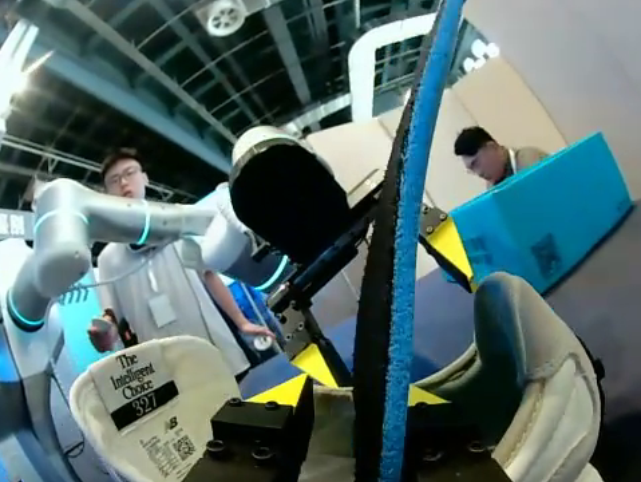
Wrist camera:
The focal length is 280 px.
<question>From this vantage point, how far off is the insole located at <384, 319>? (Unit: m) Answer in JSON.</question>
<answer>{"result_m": 0.063}</answer>
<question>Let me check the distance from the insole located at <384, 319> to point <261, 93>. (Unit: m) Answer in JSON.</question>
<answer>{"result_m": 5.981}</answer>
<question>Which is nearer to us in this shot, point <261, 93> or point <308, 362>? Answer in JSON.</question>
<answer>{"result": "point <308, 362>"}</answer>
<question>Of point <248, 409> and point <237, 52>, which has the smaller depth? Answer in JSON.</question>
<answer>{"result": "point <248, 409>"}</answer>
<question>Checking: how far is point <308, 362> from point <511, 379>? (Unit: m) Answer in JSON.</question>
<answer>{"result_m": 0.113}</answer>
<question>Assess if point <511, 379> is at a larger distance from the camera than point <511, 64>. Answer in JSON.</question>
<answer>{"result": false}</answer>
